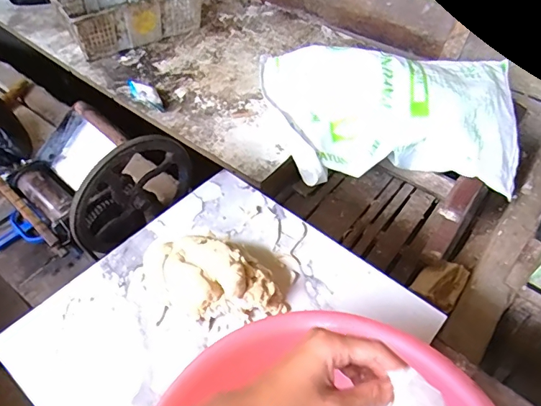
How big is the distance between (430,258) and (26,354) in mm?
918

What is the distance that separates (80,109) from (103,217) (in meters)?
0.218

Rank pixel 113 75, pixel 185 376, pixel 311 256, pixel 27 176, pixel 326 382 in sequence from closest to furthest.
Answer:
pixel 326 382 < pixel 185 376 < pixel 311 256 < pixel 27 176 < pixel 113 75

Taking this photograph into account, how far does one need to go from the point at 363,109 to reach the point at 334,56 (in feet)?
0.628

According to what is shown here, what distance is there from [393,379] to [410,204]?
107.9 cm

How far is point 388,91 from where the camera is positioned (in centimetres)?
114.8

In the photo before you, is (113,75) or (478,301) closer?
(478,301)

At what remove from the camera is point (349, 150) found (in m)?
1.172

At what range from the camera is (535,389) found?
3.385ft

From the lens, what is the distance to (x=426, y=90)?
3.667ft

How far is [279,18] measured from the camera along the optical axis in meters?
1.723

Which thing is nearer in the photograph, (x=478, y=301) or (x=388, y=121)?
(x=478, y=301)

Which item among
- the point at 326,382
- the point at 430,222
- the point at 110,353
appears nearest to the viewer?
the point at 326,382

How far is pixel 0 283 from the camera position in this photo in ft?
4.656

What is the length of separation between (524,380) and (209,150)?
0.950 m

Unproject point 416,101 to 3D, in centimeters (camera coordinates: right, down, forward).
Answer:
(36.1, -25.1, 111.3)

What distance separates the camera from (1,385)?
1.384 metres

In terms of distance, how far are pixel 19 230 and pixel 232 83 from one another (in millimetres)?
750

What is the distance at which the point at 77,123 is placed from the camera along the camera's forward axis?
2.940 feet

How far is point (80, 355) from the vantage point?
0.665 meters

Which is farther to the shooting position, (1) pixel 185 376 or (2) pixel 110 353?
(2) pixel 110 353

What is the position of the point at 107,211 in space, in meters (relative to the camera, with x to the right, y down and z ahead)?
(-0.302, 0.015, 0.838)

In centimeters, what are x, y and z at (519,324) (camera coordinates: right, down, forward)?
(53.6, 26.1, 97.2)
